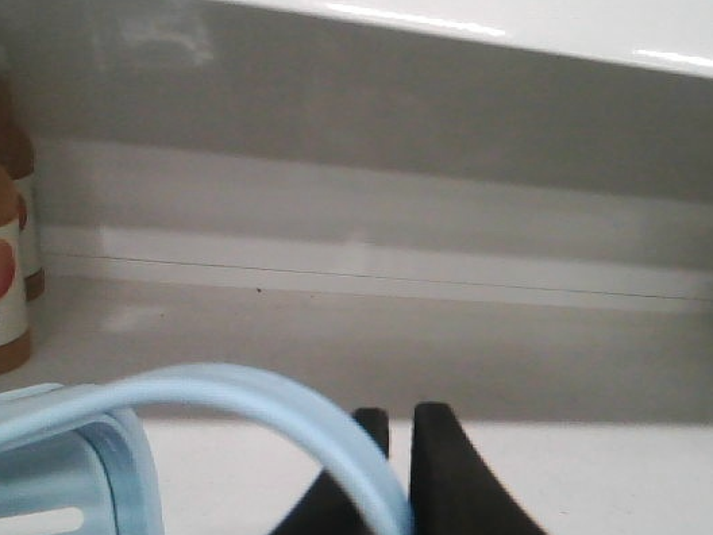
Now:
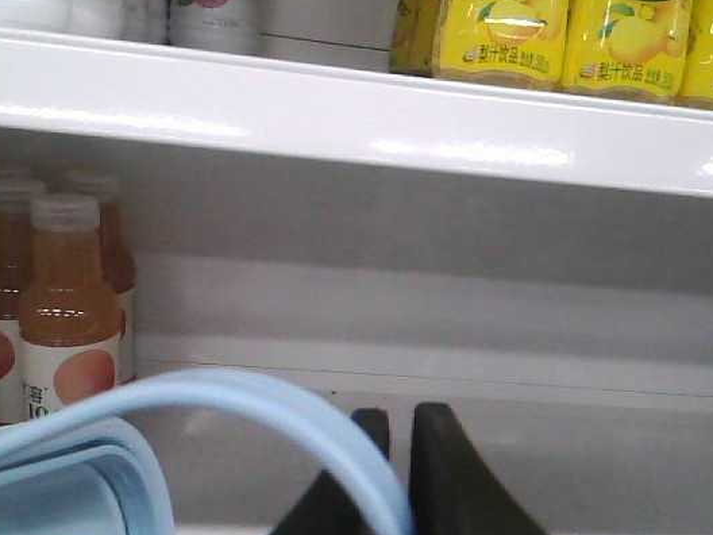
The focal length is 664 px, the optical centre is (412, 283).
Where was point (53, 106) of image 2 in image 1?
out of view
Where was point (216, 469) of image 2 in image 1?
[133, 363]
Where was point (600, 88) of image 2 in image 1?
out of view
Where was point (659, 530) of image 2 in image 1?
[575, 416]
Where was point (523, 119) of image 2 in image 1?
out of view
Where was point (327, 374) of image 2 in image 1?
[251, 271]
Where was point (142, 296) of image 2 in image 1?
[43, 181]
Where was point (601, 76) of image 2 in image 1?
out of view
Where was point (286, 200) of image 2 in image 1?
[204, 81]
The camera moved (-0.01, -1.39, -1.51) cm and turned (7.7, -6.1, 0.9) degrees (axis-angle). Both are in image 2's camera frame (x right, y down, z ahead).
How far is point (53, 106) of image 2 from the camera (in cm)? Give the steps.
Match in image 1: out of view, so can't triangulate
Depth: about 23.2 cm
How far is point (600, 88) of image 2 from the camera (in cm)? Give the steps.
Match in image 1: out of view, so can't triangulate
Depth: about 32.8 cm
